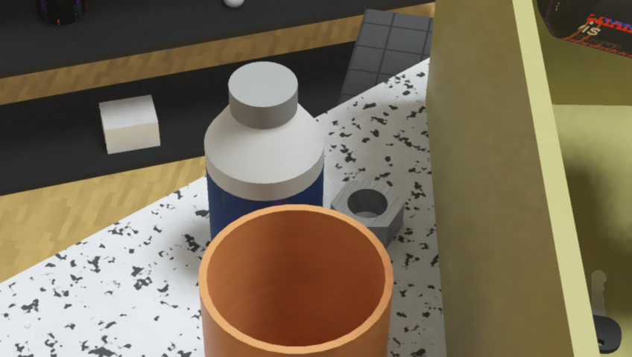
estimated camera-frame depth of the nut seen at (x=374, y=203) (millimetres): 623
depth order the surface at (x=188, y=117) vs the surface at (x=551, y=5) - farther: surface at (x=188, y=117)
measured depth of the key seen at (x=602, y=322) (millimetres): 573
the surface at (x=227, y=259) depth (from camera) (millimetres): 482
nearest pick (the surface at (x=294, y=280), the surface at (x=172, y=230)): surface at (x=294, y=280)
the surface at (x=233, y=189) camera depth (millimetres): 542
